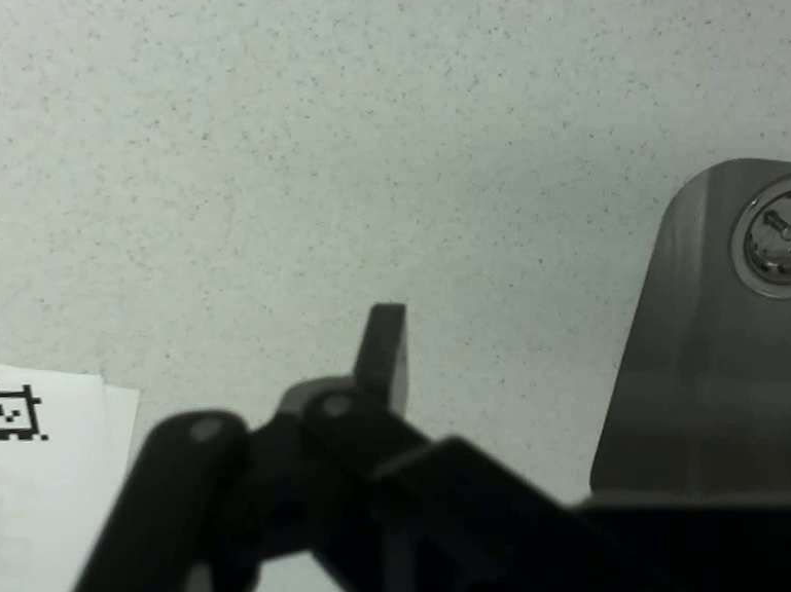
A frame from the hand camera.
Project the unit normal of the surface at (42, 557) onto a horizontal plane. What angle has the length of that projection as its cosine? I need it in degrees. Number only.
89
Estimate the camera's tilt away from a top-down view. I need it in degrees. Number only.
30
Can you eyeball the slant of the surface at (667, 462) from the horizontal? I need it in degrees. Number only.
82
